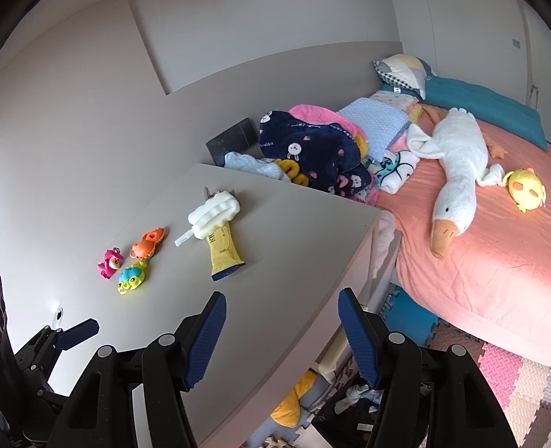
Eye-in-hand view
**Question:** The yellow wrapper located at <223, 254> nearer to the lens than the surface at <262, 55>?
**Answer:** yes

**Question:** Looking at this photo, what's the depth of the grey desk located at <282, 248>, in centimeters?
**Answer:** 30.0

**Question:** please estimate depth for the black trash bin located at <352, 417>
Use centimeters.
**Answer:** 55.2

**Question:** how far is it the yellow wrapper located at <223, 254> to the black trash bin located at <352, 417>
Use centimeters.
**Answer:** 78.2

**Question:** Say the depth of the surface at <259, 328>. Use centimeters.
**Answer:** 22.9

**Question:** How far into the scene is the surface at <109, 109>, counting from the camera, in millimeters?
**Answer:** 358

